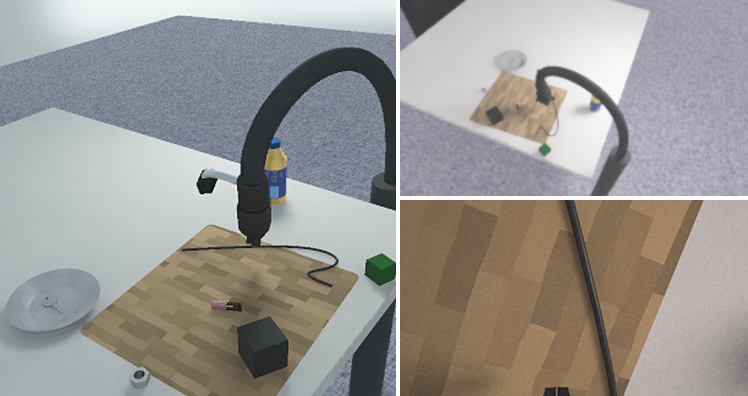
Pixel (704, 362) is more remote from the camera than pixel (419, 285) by 5.5 cm.
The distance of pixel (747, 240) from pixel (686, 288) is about 5.1 cm.
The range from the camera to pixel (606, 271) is 17.1 cm.
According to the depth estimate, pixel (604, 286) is 17.2 cm from the camera.
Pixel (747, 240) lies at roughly 19.1 cm from the camera.
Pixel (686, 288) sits 18.7 cm from the camera.
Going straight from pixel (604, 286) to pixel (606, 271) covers 0.9 cm.
